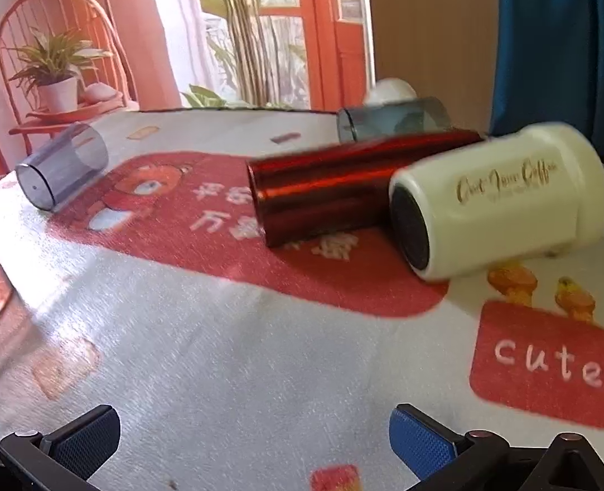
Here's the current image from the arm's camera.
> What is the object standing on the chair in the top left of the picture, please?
A potted plant
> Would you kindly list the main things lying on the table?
Two clear greyish cups, a red metallic tumbler and a cream coffee cup
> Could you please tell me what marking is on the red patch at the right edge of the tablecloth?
It has the word "cute" written on it in white letters.
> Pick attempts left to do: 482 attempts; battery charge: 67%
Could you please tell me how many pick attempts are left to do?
There are 482 pick attempts left to do.
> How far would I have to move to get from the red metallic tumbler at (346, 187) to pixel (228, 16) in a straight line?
It's about 58 centimeters.
